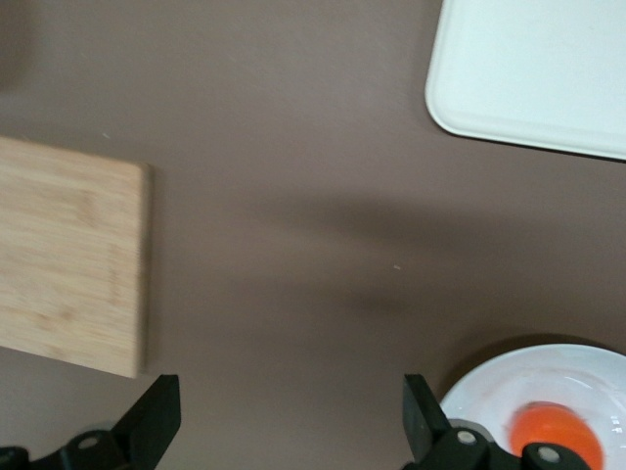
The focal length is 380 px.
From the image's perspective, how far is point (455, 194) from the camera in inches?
13.22

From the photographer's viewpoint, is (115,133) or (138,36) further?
(115,133)

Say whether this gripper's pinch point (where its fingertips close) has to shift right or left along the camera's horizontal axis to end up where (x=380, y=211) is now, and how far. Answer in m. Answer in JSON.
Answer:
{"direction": "right", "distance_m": 0.070}

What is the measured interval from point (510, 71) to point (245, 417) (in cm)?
43.0

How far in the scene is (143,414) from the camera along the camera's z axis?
0.119m

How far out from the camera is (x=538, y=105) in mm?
306

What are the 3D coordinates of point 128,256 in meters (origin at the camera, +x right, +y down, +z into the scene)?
(-0.190, 0.017, 0.382)

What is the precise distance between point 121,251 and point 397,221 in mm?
275

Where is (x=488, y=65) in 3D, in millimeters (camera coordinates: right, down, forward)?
(139, -141, 304)

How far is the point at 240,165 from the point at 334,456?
0.334 m

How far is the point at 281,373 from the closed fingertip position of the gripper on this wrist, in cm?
25.7

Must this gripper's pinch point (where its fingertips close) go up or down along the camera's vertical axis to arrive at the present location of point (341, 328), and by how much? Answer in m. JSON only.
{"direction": "down", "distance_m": 0.028}

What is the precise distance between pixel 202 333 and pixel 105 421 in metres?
0.189

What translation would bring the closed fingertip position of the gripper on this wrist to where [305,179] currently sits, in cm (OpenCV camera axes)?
(0.1, -11.7, 18.7)

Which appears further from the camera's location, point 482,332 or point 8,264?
point 8,264

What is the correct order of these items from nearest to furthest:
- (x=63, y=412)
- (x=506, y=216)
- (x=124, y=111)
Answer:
(x=506, y=216)
(x=124, y=111)
(x=63, y=412)

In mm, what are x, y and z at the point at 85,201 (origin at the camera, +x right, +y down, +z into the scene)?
(-229, -38, 373)

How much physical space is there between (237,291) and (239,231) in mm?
63

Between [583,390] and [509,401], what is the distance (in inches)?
2.64

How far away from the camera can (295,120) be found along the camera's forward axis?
33.9 cm

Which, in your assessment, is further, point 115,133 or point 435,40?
point 115,133

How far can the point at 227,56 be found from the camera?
13.11 inches

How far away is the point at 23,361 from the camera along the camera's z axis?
454 millimetres

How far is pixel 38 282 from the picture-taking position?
406 mm

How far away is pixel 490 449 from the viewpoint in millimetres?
100

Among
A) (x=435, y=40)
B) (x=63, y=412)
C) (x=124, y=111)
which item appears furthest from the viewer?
(x=63, y=412)

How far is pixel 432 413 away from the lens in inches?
4.62
